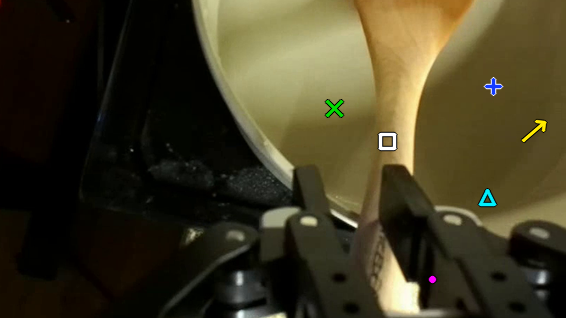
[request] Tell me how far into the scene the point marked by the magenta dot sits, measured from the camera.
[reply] Approx. 126 mm
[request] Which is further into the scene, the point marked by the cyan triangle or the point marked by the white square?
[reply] The point marked by the cyan triangle
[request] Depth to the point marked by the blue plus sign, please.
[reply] Approx. 322 mm
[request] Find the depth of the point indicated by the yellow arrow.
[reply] Approx. 315 mm
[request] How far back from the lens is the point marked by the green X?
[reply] Approx. 302 mm
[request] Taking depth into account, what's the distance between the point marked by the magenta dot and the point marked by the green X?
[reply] Approx. 186 mm
